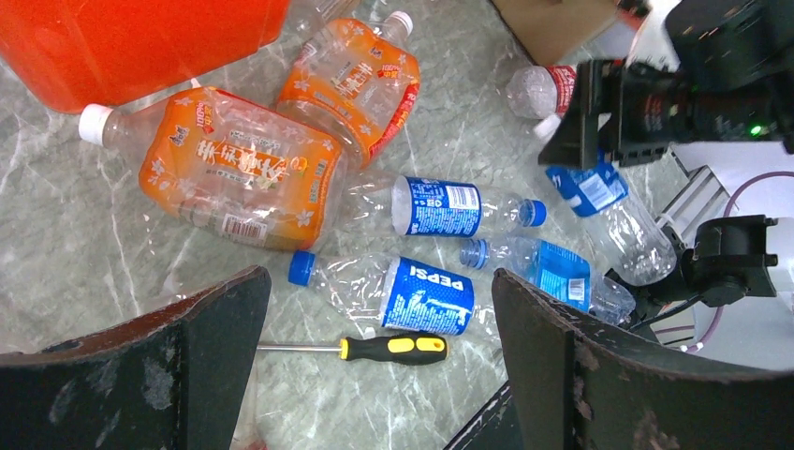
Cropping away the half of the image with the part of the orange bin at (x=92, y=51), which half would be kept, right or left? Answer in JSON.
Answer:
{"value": "right"}
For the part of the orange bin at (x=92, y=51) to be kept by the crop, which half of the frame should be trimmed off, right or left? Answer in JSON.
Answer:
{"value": "right"}
